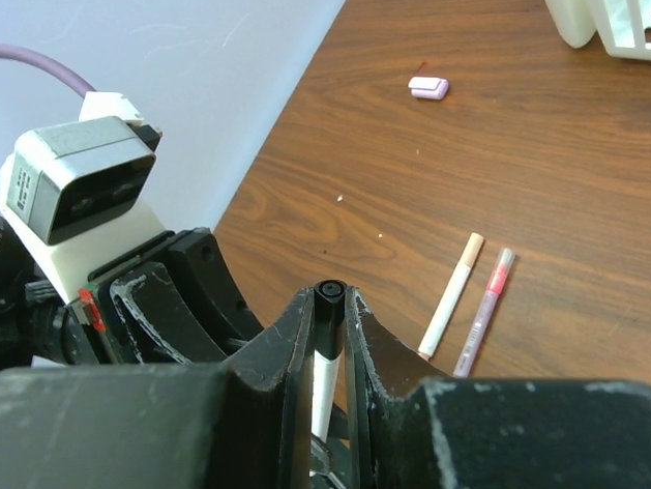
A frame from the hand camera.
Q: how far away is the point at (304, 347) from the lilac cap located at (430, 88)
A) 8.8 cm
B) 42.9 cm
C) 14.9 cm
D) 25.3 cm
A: B
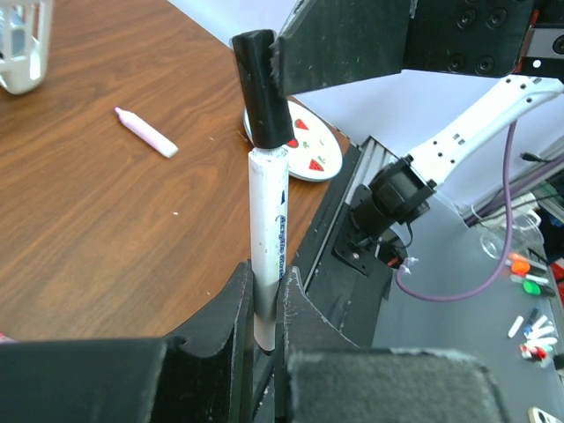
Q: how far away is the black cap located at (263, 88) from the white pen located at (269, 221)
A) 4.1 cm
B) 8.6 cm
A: A
